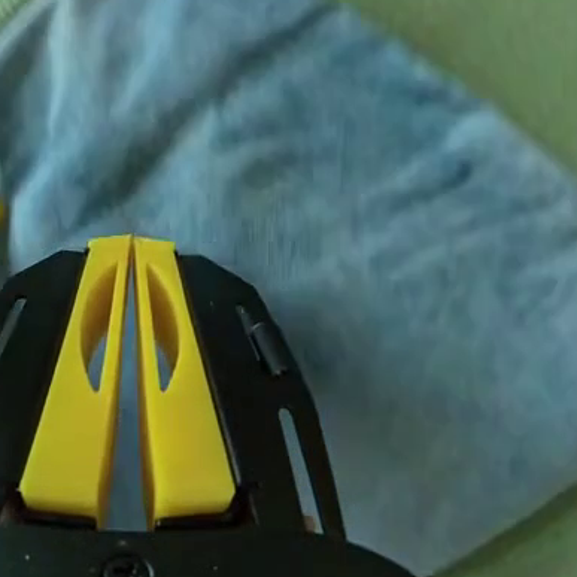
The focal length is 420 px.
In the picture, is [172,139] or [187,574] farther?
[172,139]

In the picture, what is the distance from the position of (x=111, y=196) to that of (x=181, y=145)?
0.152 feet

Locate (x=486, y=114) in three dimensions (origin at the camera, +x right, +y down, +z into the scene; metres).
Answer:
(0.109, -0.084, 0.205)

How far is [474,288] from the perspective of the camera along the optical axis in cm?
18.5

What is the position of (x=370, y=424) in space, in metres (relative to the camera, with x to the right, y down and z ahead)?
(0.042, 0.064, 0.203)

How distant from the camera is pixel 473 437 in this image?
197 millimetres

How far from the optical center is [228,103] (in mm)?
188

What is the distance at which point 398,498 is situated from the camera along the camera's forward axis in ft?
0.66

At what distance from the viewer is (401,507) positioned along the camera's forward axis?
201mm

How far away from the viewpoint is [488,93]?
0.21 metres

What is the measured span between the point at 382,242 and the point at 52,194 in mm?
173

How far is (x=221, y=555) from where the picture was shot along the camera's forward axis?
0.166ft

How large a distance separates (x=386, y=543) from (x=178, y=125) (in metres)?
0.24

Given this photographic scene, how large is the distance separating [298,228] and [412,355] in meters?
0.08

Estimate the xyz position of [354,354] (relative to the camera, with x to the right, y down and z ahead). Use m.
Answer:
(0.031, 0.030, 0.200)

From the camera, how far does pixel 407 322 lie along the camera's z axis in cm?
19.4

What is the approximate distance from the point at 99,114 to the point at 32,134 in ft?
0.16

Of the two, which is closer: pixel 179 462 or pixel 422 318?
pixel 179 462

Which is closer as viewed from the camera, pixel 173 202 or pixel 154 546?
pixel 154 546

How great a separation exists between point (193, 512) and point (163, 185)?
16.4 centimetres

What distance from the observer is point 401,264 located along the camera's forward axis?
189 mm
